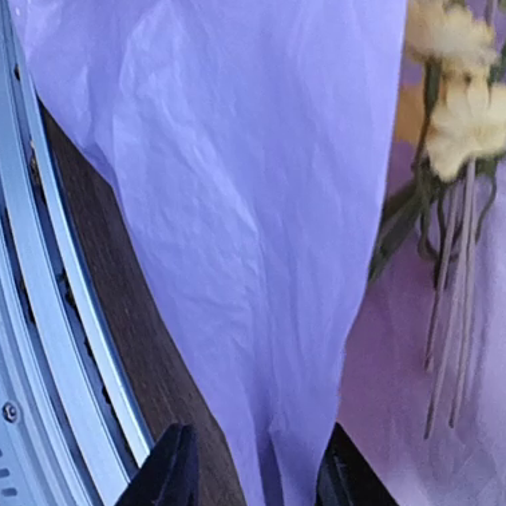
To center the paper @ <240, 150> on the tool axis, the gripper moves 3 mm left and 57 mm up.
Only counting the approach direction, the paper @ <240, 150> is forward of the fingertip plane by 35 mm.
